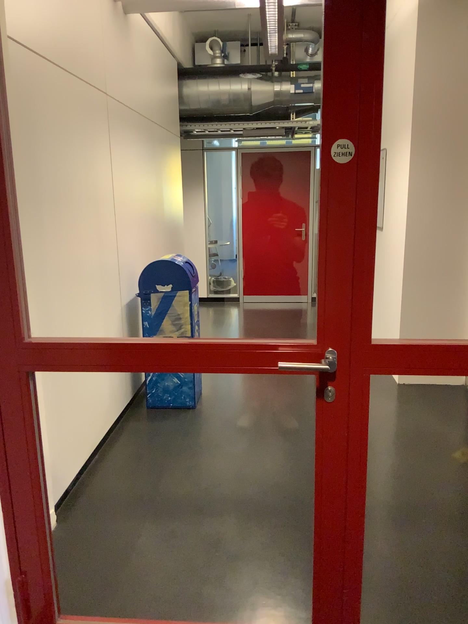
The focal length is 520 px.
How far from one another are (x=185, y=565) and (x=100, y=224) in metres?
1.96

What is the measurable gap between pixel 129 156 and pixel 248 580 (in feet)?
9.61

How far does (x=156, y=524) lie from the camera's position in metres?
2.43

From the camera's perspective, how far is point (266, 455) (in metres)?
3.08

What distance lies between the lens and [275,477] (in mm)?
2840

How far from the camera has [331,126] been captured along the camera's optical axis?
4.42ft

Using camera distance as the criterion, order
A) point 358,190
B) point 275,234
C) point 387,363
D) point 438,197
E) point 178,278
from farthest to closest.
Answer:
point 438,197 → point 178,278 → point 275,234 → point 387,363 → point 358,190

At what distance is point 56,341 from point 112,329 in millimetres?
1897

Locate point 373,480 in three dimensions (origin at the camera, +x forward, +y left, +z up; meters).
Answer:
(2.79, -0.74, -0.92)

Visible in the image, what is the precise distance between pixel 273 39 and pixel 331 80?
2.76 m

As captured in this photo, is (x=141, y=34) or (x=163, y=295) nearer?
(x=163, y=295)

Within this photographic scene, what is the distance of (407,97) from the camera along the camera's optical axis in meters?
4.05

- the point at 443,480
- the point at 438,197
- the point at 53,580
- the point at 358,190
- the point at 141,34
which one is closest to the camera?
the point at 358,190

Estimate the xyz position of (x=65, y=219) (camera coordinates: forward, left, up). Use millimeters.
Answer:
(2627, 857, 460)

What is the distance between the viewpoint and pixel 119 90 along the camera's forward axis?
354 centimetres

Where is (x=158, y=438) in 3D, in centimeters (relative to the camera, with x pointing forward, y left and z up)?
(332, 49, -82)

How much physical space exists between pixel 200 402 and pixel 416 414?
60.7 inches

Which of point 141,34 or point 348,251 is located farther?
point 141,34

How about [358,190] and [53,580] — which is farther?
[53,580]

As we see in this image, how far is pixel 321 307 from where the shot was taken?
1467 millimetres

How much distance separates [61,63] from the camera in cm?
258

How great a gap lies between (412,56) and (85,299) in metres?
3.04

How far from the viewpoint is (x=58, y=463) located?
2.52 m
